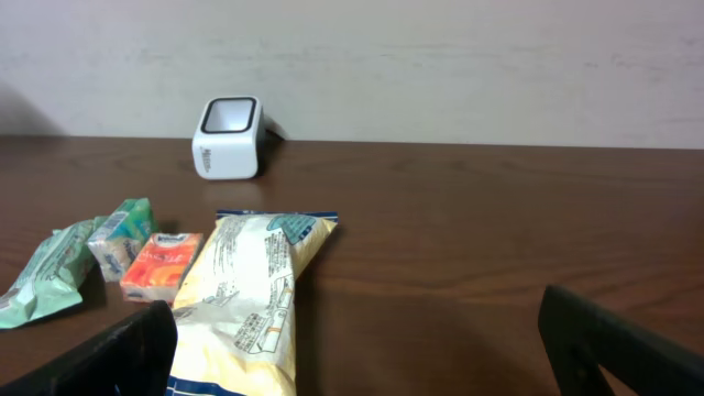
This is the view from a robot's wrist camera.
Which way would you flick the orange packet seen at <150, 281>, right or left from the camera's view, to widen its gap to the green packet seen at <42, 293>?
right
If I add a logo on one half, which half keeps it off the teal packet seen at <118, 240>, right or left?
right
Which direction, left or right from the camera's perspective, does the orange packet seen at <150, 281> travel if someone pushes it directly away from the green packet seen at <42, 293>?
right
